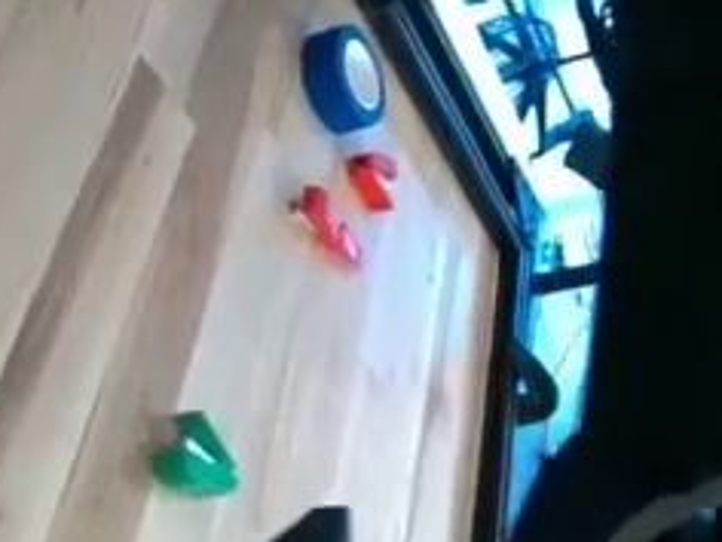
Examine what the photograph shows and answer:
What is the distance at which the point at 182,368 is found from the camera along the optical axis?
0.453m

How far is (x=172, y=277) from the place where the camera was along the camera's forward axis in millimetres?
460

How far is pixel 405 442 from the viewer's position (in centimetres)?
63.8

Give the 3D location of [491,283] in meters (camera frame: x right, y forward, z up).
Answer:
(0.110, 0.832, -0.012)

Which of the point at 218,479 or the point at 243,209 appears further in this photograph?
the point at 243,209

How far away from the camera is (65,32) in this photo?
42.9 centimetres

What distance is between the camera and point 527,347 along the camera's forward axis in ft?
2.703

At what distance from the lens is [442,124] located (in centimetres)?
78.1

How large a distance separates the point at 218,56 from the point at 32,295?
196mm

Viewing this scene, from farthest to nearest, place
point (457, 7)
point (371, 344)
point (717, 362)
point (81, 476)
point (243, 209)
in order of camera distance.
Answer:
1. point (457, 7)
2. point (371, 344)
3. point (243, 209)
4. point (81, 476)
5. point (717, 362)

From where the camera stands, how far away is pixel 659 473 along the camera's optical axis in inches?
3.36

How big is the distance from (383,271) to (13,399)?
1.081 ft

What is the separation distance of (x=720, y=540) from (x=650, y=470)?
0.50 inches

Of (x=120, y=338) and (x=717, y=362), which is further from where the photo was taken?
(x=120, y=338)

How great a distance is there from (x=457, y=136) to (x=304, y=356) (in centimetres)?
30.6

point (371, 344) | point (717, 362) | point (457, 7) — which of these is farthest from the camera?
point (457, 7)

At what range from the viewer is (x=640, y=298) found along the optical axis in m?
0.082

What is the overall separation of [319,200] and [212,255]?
100 mm

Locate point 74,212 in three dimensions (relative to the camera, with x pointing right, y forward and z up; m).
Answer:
(-0.115, 0.412, 0.022)

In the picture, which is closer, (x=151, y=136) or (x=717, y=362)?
(x=717, y=362)

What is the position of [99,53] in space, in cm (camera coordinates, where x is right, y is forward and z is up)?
(-11.2, 44.6, 9.2)

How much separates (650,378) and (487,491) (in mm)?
669

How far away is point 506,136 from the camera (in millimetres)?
890
